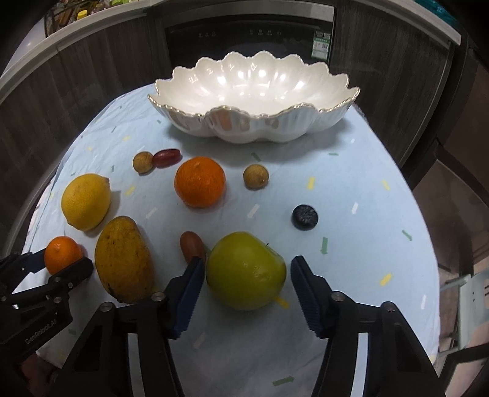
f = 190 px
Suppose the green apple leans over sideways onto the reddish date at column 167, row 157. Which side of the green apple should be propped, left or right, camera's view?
Left.
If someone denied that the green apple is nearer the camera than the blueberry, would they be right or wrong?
Wrong.
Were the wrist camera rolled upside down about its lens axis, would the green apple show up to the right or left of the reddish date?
Left.
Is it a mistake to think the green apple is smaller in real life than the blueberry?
Yes.
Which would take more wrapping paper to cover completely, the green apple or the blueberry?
The green apple.
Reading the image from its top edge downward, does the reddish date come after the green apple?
No.
